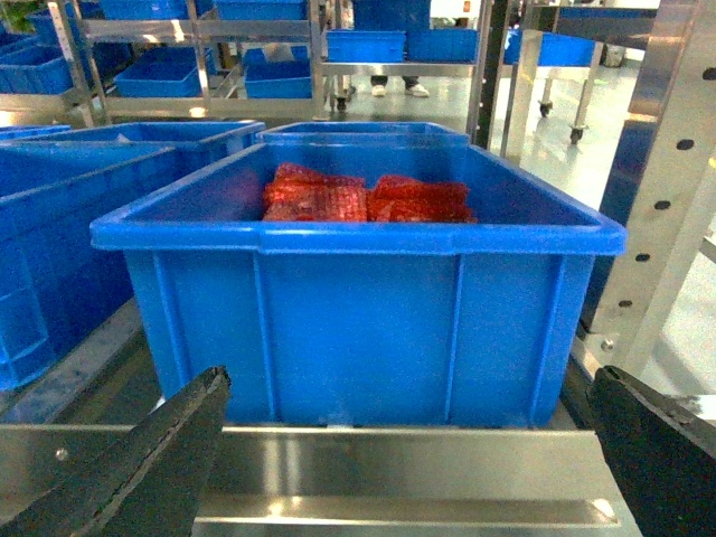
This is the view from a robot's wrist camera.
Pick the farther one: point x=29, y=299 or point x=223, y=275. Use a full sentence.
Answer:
Of point x=29, y=299 and point x=223, y=275, the more distant from the viewpoint is point x=29, y=299.
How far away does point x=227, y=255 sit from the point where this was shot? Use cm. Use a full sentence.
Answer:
The distance between the lens and point x=227, y=255 is 29.2 cm.
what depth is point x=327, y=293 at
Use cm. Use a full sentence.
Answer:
Relative to the camera, point x=327, y=293 sits at a depth of 30.4 cm.
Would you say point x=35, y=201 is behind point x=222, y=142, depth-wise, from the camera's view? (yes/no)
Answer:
no
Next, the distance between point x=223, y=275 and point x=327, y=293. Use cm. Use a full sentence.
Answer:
A string stretched from point x=223, y=275 to point x=327, y=293 would measure 7.0 cm.
